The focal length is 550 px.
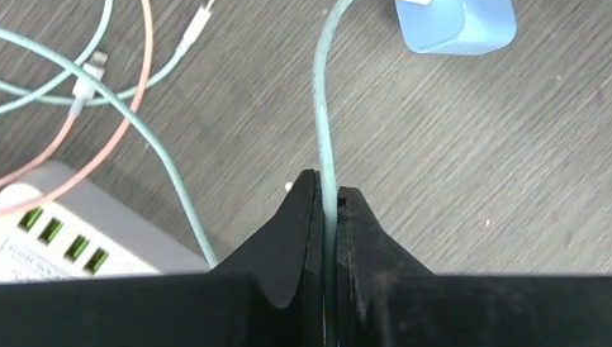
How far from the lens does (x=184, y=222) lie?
0.264 metres

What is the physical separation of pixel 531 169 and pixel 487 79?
50 mm

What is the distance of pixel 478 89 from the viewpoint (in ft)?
0.803

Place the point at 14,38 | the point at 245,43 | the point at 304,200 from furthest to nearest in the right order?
the point at 245,43 → the point at 14,38 → the point at 304,200

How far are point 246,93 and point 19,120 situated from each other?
0.100 metres

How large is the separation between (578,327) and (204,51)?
22.5 cm

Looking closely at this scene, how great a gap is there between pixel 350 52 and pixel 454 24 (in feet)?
0.215

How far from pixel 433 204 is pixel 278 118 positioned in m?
0.085

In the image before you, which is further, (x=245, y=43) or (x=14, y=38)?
(x=245, y=43)

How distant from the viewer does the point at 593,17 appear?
23.4cm

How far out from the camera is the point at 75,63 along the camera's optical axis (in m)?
0.237

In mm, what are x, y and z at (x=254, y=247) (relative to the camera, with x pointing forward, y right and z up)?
(96, -9, -12)

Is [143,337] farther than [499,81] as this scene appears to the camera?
No

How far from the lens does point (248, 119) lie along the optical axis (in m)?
0.249

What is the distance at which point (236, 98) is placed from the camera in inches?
9.69

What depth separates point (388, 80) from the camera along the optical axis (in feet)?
0.799

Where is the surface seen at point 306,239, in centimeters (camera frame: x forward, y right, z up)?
(9.9, 0.0, -1.2)

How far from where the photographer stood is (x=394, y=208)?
0.861ft

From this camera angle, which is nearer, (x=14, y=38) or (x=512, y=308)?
(x=512, y=308)

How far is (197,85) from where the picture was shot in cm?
24.5

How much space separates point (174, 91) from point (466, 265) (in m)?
0.163

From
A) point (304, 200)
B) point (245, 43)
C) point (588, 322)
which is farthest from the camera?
point (245, 43)

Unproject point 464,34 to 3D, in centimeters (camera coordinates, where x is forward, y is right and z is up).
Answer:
(18.3, 5.5, 4.8)
